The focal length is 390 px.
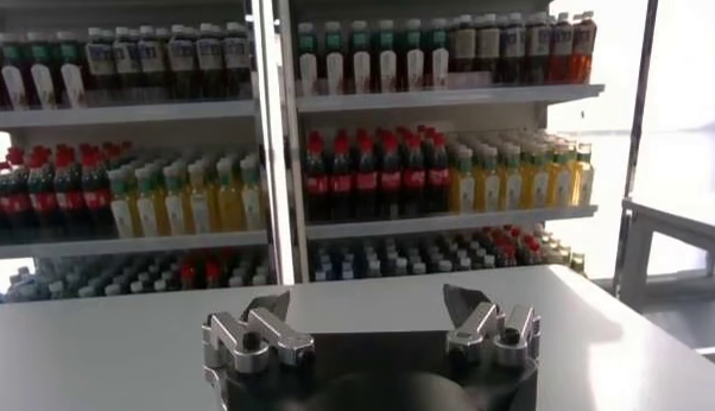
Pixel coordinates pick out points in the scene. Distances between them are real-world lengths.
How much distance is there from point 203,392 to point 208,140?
1159mm

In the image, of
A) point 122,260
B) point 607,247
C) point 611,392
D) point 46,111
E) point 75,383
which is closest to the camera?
point 611,392

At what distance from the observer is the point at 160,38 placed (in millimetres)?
1054

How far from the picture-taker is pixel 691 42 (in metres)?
1.75

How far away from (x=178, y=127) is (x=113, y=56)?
356mm

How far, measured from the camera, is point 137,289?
114.2cm

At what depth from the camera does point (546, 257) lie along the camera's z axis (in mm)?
1214

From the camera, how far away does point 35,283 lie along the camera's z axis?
1183mm

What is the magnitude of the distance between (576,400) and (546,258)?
942mm

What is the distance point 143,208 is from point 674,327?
225.0cm

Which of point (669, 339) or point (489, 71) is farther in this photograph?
point (489, 71)

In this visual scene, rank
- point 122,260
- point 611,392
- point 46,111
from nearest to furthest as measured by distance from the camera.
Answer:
point 611,392
point 46,111
point 122,260

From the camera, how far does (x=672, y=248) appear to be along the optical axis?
2072 mm

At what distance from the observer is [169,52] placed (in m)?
1.05

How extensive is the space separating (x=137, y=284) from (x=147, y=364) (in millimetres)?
826

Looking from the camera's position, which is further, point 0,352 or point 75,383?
point 0,352

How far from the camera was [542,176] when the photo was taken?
114.5 cm

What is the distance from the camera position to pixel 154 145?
4.540 ft

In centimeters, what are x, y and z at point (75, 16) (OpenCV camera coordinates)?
(-91.2, -61.1, 127.5)

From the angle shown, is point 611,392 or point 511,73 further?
point 511,73

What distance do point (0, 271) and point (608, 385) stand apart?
173.0cm

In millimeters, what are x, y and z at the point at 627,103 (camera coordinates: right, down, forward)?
(1191, -447, 1726)

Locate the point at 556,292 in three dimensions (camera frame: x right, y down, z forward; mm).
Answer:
(277, 122, 544)
